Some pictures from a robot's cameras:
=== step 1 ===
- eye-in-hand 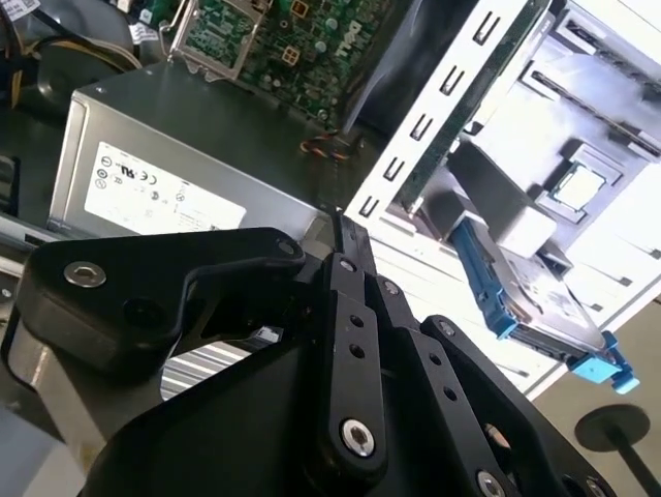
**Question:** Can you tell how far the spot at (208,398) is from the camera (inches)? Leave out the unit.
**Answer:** 2.6

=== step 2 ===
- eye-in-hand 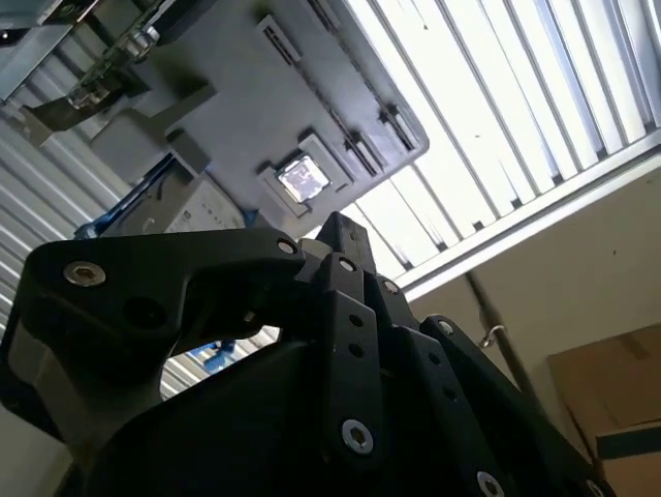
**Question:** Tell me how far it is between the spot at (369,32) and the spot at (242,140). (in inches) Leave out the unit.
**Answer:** 5.2

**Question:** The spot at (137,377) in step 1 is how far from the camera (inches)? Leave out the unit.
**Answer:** 2.7

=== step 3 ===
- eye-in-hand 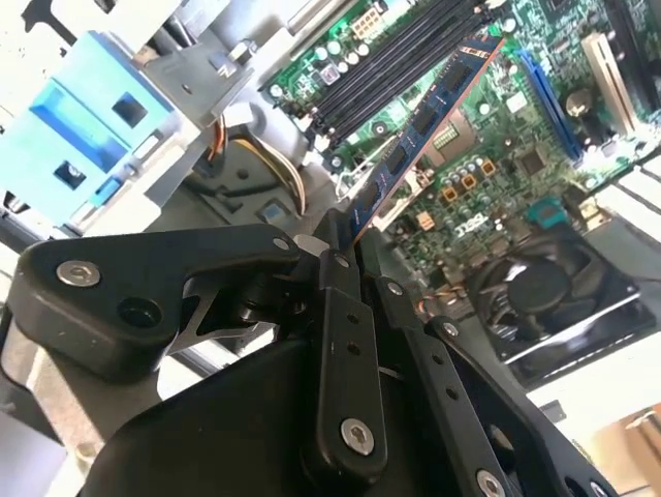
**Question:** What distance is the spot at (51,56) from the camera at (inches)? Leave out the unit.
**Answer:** 6.4

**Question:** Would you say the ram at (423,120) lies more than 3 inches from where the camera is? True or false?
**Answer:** true

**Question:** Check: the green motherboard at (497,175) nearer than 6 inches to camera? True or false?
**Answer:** false

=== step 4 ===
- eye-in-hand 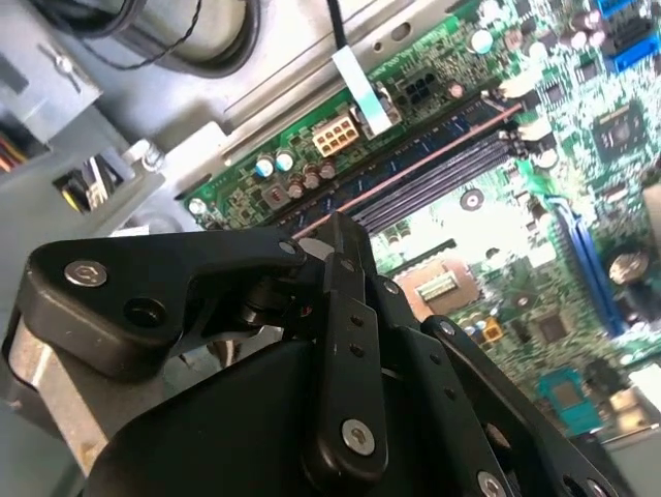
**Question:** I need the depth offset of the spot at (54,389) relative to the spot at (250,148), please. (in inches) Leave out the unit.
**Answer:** -5.4

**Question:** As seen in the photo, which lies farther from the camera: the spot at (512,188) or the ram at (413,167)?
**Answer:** spot at (512,188)

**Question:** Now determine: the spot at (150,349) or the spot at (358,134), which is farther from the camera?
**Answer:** spot at (358,134)

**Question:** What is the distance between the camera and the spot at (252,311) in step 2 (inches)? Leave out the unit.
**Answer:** 4.2

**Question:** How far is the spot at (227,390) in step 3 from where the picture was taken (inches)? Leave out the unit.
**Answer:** 2.7

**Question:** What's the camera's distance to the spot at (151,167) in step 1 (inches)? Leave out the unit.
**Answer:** 8.1

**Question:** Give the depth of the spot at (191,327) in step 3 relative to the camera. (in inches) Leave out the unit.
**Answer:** 3.7

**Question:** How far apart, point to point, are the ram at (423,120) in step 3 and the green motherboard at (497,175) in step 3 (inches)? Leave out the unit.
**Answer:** 9.7

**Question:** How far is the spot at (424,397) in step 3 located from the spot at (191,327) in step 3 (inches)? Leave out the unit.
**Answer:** 2.1

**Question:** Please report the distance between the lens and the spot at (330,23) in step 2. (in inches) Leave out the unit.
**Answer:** 11.7

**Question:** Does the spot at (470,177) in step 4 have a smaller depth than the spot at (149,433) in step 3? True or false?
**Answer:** false

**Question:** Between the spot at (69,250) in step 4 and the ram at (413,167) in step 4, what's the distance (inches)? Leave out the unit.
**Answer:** 4.9

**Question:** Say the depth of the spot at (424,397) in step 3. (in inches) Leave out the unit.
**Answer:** 3.1

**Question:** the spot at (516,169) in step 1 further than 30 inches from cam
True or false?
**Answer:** false

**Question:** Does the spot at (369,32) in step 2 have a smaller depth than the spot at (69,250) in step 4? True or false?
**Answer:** false

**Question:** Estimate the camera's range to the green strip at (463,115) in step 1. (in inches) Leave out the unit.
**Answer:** 10.6

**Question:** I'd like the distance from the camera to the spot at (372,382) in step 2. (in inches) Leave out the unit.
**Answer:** 3.0

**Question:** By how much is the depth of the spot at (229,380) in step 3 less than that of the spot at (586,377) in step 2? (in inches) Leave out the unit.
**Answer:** 51.5

